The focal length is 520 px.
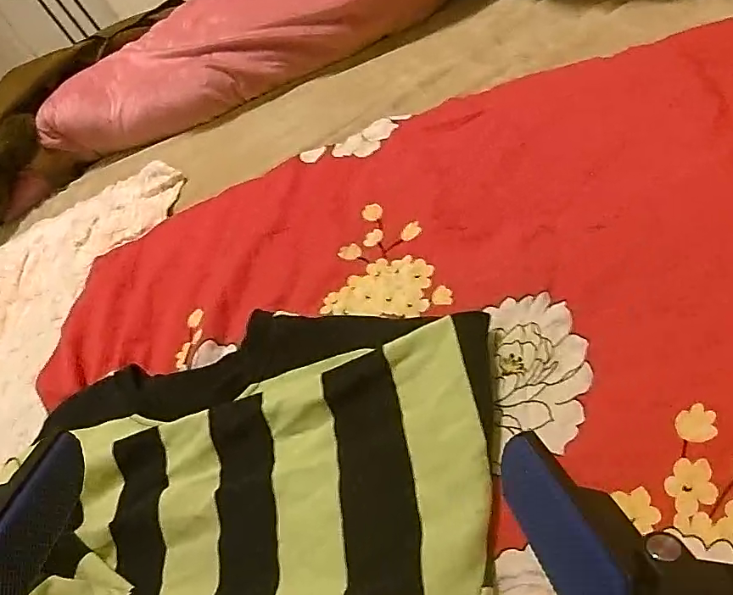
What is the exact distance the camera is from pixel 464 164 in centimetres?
41.0

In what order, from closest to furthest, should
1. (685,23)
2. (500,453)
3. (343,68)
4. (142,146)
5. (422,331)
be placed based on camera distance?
(500,453) → (422,331) → (685,23) → (343,68) → (142,146)

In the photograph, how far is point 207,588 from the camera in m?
0.26

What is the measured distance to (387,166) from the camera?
0.45 metres

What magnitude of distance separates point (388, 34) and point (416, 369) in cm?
57.2

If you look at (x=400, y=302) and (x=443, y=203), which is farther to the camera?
(x=443, y=203)

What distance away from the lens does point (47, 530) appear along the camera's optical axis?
0.265 feet

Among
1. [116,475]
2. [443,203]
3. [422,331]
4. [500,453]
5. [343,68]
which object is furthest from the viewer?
[343,68]

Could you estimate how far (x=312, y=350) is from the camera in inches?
13.45

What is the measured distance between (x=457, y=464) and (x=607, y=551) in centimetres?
19.0

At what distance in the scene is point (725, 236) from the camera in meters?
0.27

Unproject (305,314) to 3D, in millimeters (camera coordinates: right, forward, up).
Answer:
(-45, 385, -12)

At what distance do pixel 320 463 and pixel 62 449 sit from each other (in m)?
0.21

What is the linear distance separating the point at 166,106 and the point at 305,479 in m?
0.68

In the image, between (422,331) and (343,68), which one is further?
(343,68)

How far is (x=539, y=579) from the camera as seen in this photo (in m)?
0.21

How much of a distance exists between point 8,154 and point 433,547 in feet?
3.56

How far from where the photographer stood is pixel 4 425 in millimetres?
470

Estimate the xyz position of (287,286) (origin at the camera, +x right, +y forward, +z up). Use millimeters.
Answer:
(-63, 409, 8)

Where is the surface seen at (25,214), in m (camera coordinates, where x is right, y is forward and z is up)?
(-0.754, 0.973, 0.189)

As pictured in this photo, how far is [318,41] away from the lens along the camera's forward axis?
667 mm

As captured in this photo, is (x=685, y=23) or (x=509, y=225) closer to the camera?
(x=509, y=225)

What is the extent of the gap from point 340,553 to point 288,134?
50.7 centimetres
